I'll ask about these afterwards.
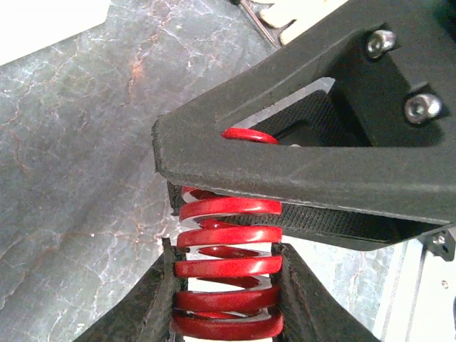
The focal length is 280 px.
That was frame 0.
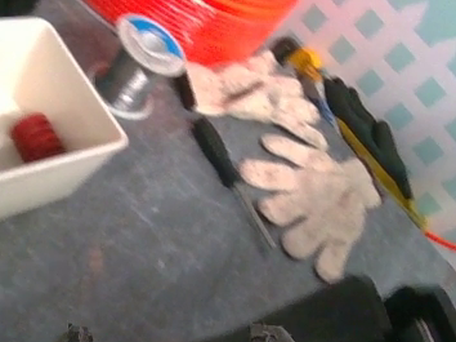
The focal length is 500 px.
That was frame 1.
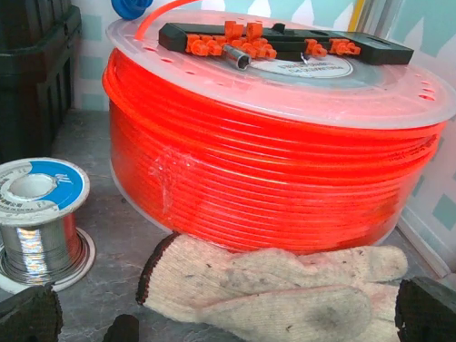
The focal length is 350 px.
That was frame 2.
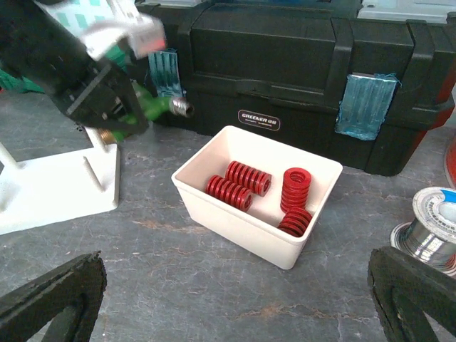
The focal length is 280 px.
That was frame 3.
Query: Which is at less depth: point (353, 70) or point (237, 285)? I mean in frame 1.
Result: That's point (237, 285).
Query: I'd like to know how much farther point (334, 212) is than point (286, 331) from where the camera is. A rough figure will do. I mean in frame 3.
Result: Looks like 9 cm.
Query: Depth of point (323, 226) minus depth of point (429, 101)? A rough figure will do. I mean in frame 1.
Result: Looks like -17 cm.
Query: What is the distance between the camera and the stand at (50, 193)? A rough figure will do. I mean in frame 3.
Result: It's 35 cm away.
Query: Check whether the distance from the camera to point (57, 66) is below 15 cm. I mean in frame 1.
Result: no
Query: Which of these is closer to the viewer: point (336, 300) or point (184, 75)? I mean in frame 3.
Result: The nearer one is point (336, 300).
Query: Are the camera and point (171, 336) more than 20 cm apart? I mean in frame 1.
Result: yes
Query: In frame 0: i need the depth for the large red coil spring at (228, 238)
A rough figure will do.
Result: It's about 8 cm away.
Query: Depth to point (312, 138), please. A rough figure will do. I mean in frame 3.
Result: 36 cm from the camera.
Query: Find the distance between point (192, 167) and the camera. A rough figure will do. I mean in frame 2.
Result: Close to 23 cm.
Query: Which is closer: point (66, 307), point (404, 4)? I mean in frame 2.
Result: Point (66, 307) is closest.
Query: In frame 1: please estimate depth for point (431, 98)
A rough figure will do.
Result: The depth is 70 cm.
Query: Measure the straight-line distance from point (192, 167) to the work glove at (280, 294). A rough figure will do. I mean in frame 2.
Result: roughly 10 cm
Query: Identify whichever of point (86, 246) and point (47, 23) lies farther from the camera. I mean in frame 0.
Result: Point (47, 23), it's more distant.
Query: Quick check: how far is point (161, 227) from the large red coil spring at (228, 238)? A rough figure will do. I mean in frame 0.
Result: That's roughly 15 cm.
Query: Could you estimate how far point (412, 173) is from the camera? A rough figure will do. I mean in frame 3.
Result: It's about 36 cm away.
